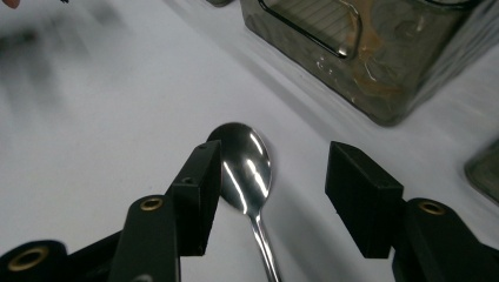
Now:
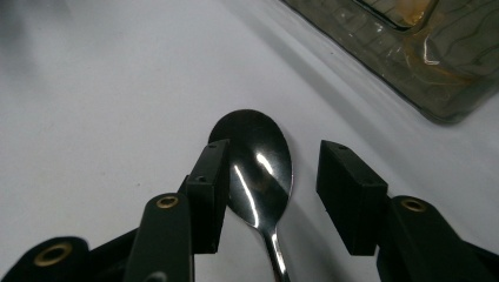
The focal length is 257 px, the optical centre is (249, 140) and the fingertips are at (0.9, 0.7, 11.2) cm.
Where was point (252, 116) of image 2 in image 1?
[237, 127]
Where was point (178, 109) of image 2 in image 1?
[179, 126]
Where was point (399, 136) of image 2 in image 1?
[353, 137]
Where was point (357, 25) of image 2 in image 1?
[316, 54]
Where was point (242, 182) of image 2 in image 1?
[232, 179]
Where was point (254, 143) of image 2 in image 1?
[240, 148]
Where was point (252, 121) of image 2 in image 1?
[238, 131]
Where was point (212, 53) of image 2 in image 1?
[206, 80]
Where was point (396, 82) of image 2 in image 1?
[349, 96]
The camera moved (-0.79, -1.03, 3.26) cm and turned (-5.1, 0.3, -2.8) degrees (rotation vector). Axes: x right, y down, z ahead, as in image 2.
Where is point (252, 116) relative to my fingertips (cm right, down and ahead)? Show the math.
Match in image 1: (237, 127)
Lens distortion: small
Without the rotation = (237, 127) rotated by (5.1, -0.3, 2.8) degrees = (237, 103)
Shift in x = 237 − 252 = -15 px
Pixels from centre = 237 − 249 = -12 px
Depth = (focal length × move right − pixels from centre × move ahead) / shift = (257 × (-0.79) − (-12) × 3.26) / (-15) = (-203.03 − (-39.12)) / (-15) = -163.91 / (-15) = 10.9 cm
Right of the camera = (x − centre x) × depth / focal length = (252 − 249) × 10.9 / 257 = 0.1 cm
Down from the camera = (y − centre y) × depth / focal length = (116 − 140) × 10.9 / 257 = -1.0 cm
From the fingertips = (right, down, depth) − fingertips = (0.1, -1.0, 10.9) − (0.9, 0.7, 11.2) = (-0.8, -1.7, -0.3) cm
Is that point where the fingertips would close? maybe
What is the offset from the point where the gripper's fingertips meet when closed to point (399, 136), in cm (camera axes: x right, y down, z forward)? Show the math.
Match in image 1: (353, 137)
Lens distortion: small
Without the rotation = (353, 137) rotated by (5.1, -0.3, 2.8) degrees = (352, 119)
Shift in x = 352 − 399 = -47 px
Pixels from centre = 352 − 249 = 103 px
Depth = (focal length × move right − pixels from centre × move ahead) / shift = (257 × (-0.79) − 103 × 3.26) / (-47) = (-203.03 − 335.78) / (-47) = -538.81 / (-47) = 11.5 cm
Right of the camera = (x − centre x) × depth / focal length = (399 − 249) × 11.5 / 257 = 6.7 cm
Down from the camera = (y − centre y) × depth / focal length = (136 − 140) × 11.5 / 257 = -0.2 cm
From the fingertips = (right, down, depth) − fingertips = (6.7, -0.2, 11.5) − (0.9, 0.7, 11.2) = (5.8, -0.9, 0.3) cm
Is that point where the fingertips would close? no
